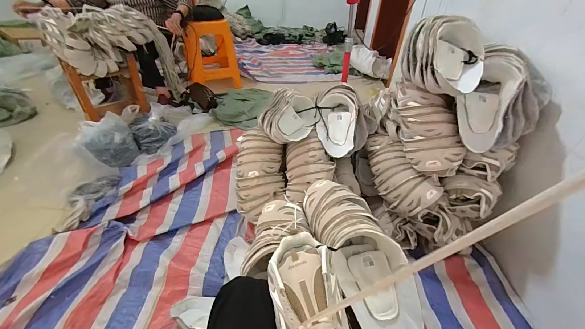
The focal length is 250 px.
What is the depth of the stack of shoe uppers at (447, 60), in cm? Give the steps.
Edge pixels: (401, 54), (484, 54)
Actual size ≈ 23.1 cm
Size in pixels = 484 - 401 = 83 px
Distance from the camera = focal length * actual size / size in pixels = 250 * 23.1 / 83 = 69.6 cm
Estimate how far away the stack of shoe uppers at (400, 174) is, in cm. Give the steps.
Edge pixels: (367, 138), (432, 205)
Actual size ≈ 31.5 cm
Size in pixels = sqrt((432 - 367)^2 + (205 - 138)^2) = 93 px
Distance from the camera = focal length * actual size / size in pixels = 250 * 31.5 / 93 = 84.7 cm
